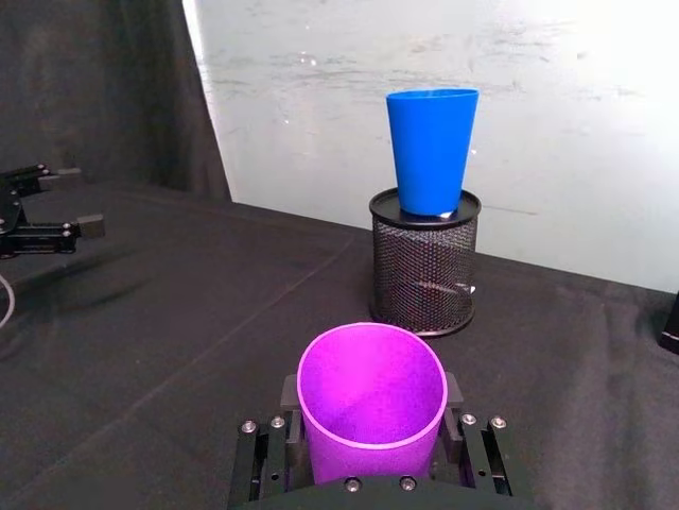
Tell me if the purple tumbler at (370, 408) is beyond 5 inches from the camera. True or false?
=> true
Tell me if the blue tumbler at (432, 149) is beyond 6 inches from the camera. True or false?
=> true
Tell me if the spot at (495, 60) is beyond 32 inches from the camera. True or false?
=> false
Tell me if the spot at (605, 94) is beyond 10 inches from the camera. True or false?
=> true
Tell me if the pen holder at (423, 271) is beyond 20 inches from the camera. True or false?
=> false
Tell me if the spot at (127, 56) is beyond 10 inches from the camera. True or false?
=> true
